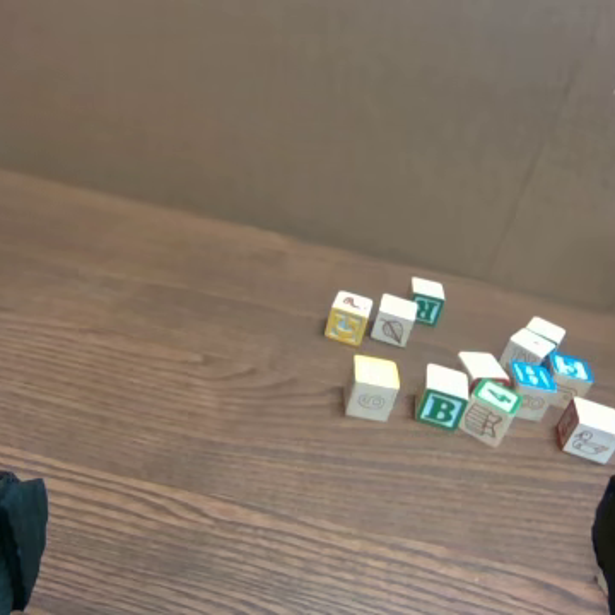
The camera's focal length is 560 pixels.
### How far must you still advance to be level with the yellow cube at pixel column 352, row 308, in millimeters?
334 mm

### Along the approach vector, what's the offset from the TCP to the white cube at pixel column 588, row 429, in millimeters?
234 mm

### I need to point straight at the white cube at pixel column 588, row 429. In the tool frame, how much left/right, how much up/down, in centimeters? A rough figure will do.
20 cm to the right; 17 cm down

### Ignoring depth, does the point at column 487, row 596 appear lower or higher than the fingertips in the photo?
lower

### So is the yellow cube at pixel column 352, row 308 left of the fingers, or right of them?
right

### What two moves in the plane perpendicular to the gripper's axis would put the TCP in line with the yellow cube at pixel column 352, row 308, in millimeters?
43 mm to the right; 125 mm down

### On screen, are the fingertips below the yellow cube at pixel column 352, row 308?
yes

